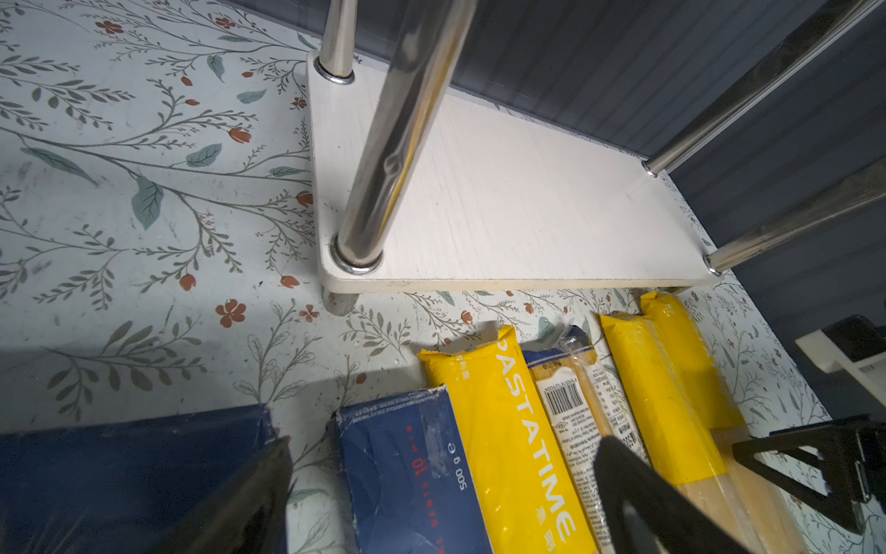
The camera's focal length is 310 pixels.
the wide Barilla box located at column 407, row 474 relative to the jaws, all three axes please
Measure in m. Roughly is fine.
left by 0.02 meters, then down by 0.07 meters, then forward by 0.04 meters
